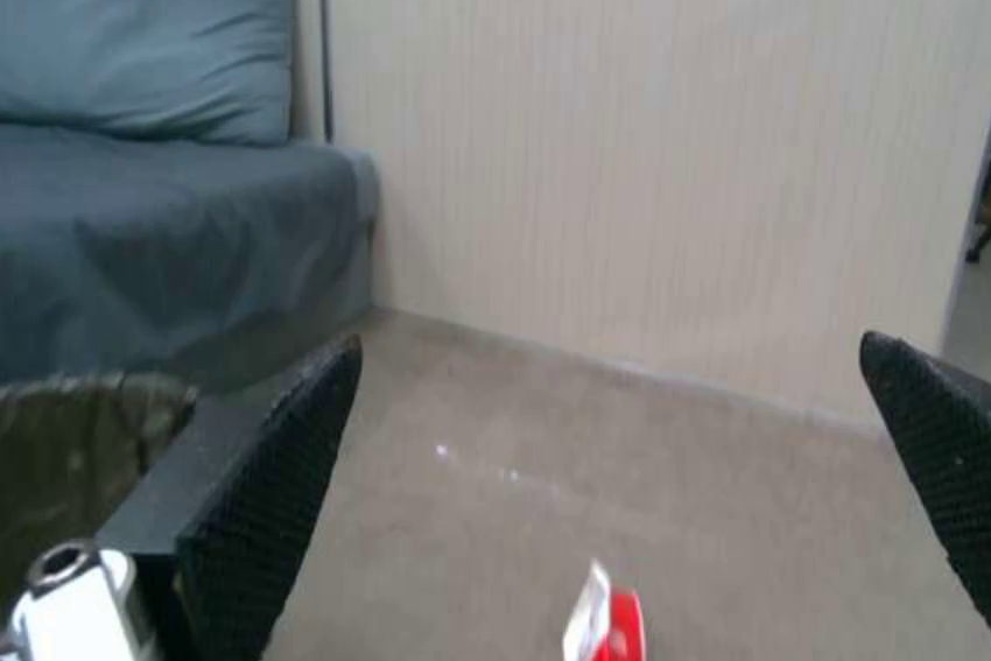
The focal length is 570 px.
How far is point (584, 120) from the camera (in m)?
1.197
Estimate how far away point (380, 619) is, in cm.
65.4
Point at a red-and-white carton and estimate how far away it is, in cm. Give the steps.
Pixel: (609, 645)
Endpoints: (561, 646), (644, 636)
Apparent size = √((644 − 561)² + (646 − 636)²) = 84 px
Actual size ≈ 9.6 cm
Distance from the camera = focal length × actual size / apparent size = 570 × 9.6 / 84 = 65.1 cm
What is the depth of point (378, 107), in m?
1.303
